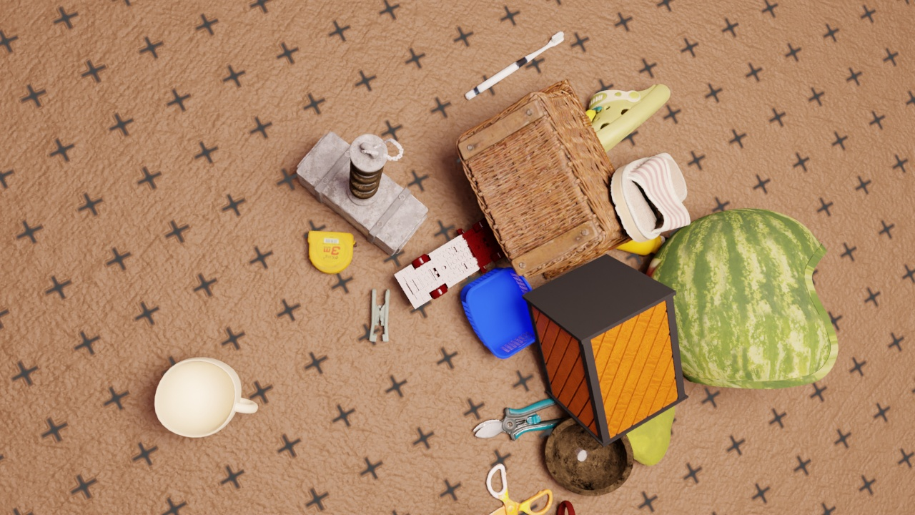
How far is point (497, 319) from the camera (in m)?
0.903
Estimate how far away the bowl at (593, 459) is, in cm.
93.8
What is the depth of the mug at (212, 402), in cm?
84.5
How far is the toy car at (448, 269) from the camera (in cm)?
93.3
